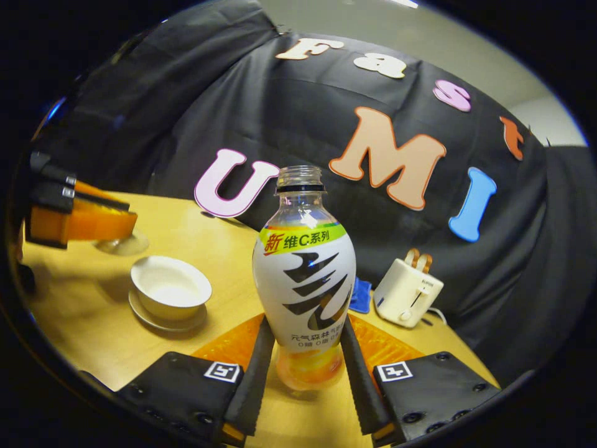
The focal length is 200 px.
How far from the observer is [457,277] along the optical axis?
1.775ft

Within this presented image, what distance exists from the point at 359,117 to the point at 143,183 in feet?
3.13

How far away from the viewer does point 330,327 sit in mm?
95

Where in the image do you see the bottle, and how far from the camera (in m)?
[303, 273], 0.086 m

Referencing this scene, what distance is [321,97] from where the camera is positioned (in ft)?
2.10

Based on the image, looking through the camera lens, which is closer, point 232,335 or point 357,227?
point 232,335

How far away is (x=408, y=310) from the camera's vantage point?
1.242 feet

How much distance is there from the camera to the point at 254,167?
705mm

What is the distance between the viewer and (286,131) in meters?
0.68

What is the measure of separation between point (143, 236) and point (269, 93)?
73.1 centimetres

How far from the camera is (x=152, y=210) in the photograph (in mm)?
541

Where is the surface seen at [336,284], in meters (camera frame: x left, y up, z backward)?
(-0.018, -0.033, -0.091)

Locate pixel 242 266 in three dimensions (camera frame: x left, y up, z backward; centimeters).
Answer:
(12.7, -10.5, -42.2)

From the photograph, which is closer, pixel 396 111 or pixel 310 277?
pixel 310 277

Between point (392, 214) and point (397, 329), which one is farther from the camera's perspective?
point (392, 214)

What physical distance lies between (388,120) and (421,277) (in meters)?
0.63

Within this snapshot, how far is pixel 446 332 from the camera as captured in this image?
0.41 meters

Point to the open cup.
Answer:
[170,292]

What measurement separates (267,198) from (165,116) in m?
0.66
